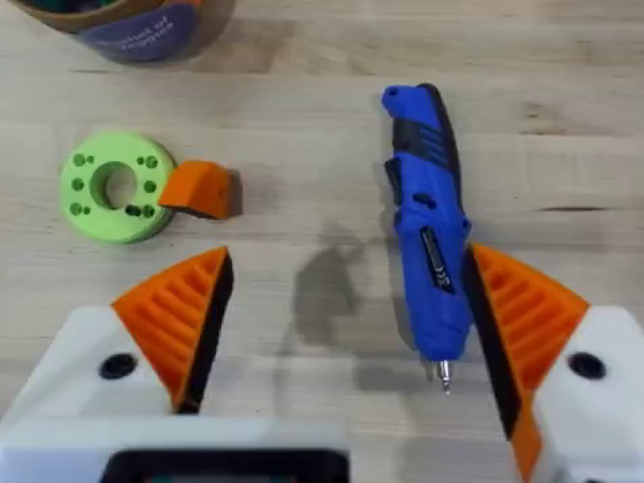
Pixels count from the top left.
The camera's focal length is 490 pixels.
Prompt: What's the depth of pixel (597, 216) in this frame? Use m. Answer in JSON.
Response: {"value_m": 0.373}

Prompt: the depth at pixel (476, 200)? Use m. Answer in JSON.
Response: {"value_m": 0.382}

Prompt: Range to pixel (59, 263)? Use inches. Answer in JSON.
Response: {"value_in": 16.1}

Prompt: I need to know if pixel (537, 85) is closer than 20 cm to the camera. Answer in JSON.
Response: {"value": false}

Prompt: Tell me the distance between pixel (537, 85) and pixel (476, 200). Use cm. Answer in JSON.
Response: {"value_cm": 10.5}

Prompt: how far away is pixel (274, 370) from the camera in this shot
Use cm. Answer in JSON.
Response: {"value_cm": 38.9}

